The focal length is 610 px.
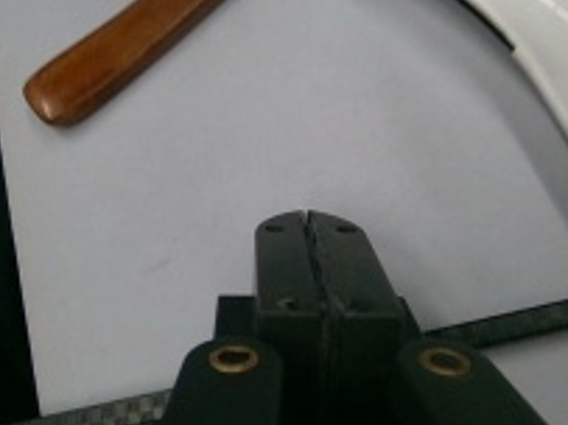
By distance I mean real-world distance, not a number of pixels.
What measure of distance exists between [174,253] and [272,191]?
2.4 cm

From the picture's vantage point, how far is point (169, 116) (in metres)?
0.139

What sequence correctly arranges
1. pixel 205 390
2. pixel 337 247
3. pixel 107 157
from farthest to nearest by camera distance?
pixel 107 157
pixel 337 247
pixel 205 390

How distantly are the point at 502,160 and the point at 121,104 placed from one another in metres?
0.085

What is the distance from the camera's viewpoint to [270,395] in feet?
0.200

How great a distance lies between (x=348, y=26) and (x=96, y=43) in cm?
5.9

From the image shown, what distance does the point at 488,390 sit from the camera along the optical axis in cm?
6.4

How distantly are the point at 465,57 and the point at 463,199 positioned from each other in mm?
34

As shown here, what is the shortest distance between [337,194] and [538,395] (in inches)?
2.04

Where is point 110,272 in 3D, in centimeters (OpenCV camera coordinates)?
(-3.7, 1.3, 12.6)

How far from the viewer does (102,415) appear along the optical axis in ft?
0.362

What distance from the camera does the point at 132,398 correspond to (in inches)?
4.41

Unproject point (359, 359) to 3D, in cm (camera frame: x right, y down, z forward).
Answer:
(0.9, 1.7, 7.1)

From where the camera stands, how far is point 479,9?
0.406 feet

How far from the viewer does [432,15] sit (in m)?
0.140

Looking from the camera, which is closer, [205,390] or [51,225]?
[205,390]

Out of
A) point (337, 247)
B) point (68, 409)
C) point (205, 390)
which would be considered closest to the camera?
point (205, 390)

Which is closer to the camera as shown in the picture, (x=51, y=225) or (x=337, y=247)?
(x=337, y=247)

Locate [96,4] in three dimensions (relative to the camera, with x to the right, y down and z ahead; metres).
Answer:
(-0.049, -0.054, 0.154)

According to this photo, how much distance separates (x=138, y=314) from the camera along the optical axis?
0.400ft

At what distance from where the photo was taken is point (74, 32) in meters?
0.152

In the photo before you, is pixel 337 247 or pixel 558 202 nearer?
pixel 337 247
